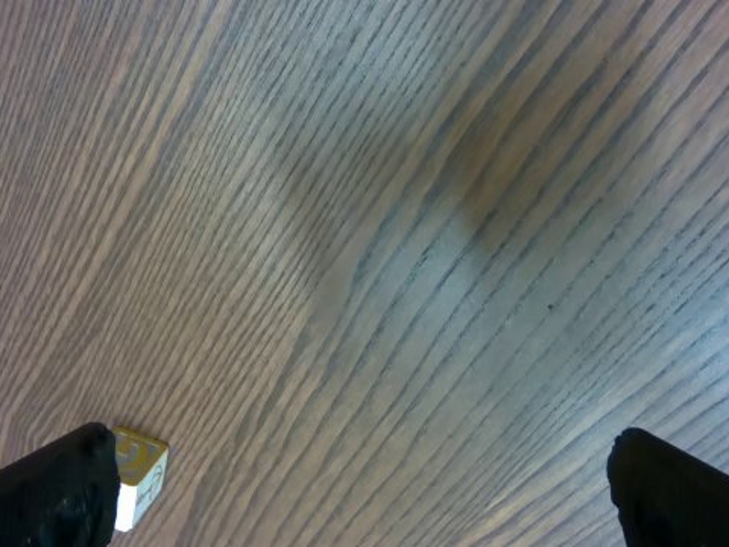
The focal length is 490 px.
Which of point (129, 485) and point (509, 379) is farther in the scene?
point (129, 485)

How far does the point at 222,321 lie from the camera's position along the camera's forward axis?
0.221 metres

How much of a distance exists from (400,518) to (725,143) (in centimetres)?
21.1

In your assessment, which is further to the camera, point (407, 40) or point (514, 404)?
point (514, 404)

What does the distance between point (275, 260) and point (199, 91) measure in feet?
0.233

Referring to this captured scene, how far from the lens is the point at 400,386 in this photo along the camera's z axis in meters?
0.217

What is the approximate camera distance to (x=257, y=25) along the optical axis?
6.91 inches

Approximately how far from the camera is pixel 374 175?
0.186 m

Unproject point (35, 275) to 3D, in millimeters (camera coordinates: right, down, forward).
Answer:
(-153, 1, 231)

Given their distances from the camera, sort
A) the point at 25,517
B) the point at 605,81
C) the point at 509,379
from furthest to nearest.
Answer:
1. the point at 509,379
2. the point at 605,81
3. the point at 25,517

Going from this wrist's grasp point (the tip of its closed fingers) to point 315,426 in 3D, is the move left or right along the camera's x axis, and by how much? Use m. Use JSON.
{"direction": "left", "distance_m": 0.025}

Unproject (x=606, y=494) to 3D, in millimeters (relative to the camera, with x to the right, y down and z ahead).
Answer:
(109, 99, 217)

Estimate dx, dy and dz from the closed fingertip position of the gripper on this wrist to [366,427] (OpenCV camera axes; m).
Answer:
(-0.001, 0.037, 0.132)

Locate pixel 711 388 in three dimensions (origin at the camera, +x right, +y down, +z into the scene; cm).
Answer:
(13.8, 4.6, 19.2)

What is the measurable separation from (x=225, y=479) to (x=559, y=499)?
164 mm

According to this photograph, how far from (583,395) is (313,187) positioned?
140 mm

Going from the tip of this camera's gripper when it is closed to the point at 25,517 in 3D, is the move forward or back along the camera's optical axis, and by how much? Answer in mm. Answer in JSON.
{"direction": "back", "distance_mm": 27}

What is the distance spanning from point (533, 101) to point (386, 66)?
0.053m

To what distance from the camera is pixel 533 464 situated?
21.8 cm

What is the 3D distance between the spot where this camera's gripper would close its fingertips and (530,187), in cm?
12.1

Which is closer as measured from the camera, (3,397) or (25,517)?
(25,517)

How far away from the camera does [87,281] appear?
22.7 centimetres

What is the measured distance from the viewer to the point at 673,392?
19.5 cm

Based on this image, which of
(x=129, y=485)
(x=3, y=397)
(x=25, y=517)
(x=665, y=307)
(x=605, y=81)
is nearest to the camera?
(x=25, y=517)

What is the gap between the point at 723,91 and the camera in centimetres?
15.7

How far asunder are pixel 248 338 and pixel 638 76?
18.2 cm

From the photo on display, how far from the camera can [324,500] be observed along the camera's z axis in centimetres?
24.7
